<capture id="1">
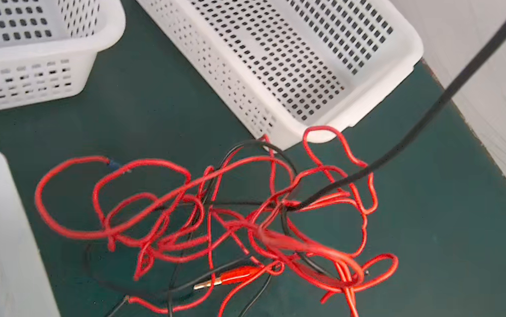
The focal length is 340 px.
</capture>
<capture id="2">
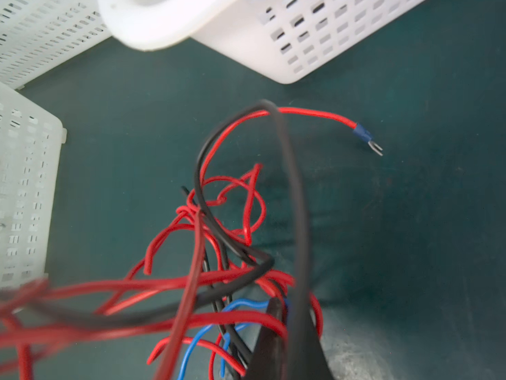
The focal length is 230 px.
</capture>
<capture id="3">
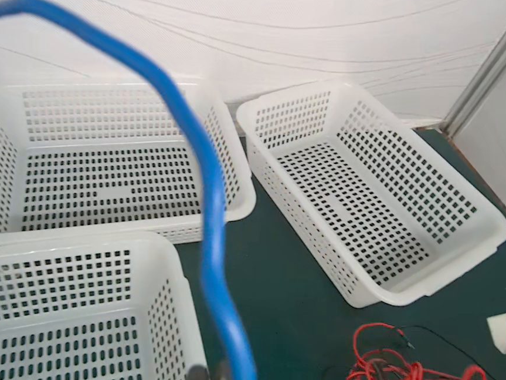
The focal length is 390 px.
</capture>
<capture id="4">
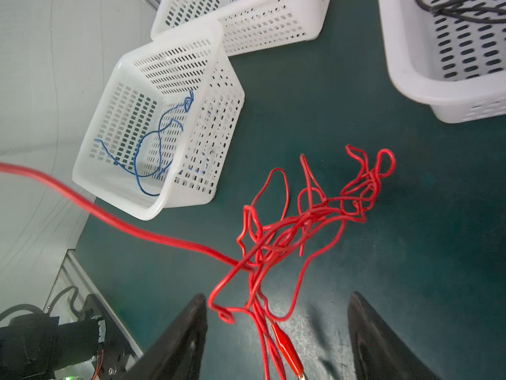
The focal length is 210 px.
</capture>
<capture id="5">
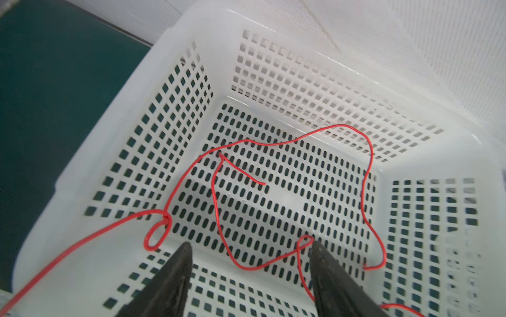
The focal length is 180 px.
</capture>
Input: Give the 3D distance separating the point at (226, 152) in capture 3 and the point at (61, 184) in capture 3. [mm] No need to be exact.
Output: 253 millimeters.
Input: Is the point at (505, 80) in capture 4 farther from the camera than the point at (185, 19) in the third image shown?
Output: No.
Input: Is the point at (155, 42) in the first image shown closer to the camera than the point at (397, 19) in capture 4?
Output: No.
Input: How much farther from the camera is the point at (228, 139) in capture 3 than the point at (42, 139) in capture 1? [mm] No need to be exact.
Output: 240 millimeters.
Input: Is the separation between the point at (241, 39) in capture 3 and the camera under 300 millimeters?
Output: No.
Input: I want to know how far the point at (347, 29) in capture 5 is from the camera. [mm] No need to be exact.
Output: 163 millimeters.
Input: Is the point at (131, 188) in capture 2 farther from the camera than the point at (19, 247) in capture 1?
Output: Yes.
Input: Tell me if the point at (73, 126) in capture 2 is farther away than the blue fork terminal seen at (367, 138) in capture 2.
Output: Yes.
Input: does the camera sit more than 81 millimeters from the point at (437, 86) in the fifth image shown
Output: Yes.
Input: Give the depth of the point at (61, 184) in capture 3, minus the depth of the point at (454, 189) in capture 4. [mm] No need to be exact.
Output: 392 millimeters.
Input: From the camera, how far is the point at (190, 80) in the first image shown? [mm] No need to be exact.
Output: 421 millimeters.
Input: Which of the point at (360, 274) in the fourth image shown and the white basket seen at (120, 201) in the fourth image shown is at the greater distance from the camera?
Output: The white basket seen at (120, 201) in the fourth image shown.
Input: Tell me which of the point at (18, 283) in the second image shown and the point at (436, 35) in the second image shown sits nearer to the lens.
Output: The point at (436, 35) in the second image shown.
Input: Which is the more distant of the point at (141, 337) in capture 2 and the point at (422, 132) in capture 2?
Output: The point at (141, 337) in capture 2.
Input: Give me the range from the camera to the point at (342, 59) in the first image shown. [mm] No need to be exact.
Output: 502 millimeters.
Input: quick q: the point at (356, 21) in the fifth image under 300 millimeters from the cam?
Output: Yes.
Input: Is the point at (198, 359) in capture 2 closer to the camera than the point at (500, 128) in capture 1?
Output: Yes.
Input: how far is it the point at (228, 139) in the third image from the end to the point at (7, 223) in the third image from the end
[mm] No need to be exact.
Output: 319 millimeters.
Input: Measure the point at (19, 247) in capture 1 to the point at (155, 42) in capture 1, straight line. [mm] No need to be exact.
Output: 293 millimeters.
